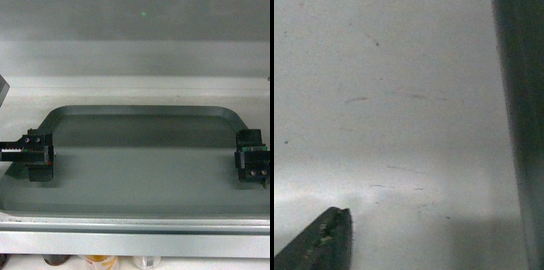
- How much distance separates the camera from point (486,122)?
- 4.7 inches
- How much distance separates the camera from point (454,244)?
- 4.2 inches
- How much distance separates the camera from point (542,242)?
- 4.0 inches
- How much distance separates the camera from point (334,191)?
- 4.6 inches
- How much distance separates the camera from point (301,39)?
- 5.5 inches
